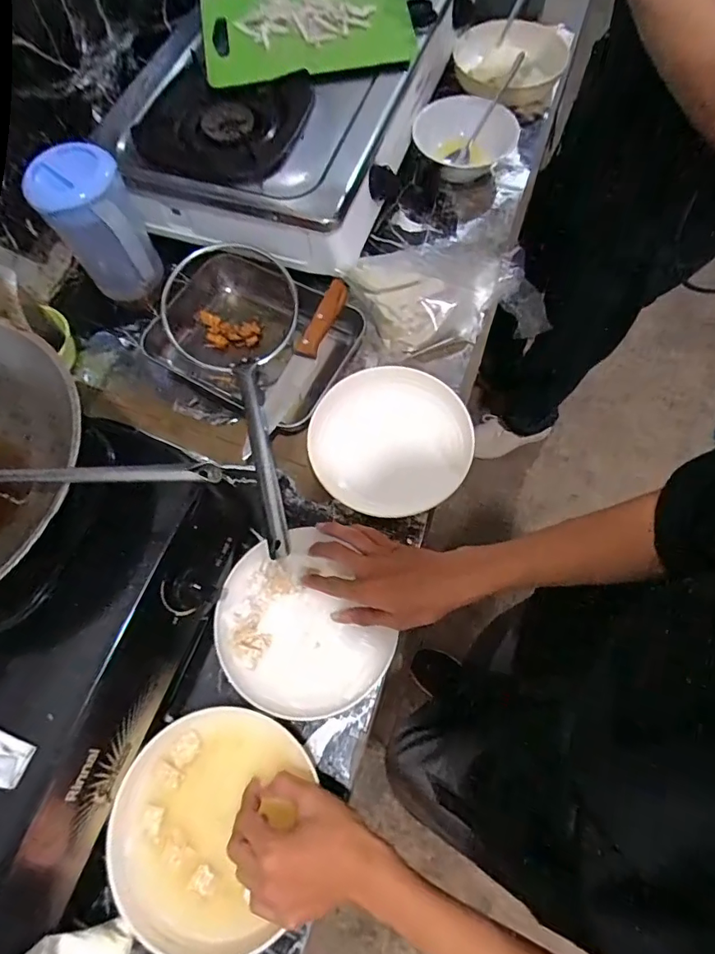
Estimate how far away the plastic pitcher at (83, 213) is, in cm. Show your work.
Endpoints: (44, 151), (158, 290)
Actual span ≈ 21.1 cm
Span in the image = √((158 - 44)² + (290 - 151)²) = 180 px
Focal length ≈ 490 px
Depth = focal length · actual span / span in the image = 490 · 21.1 / 180 = 57.4 cm
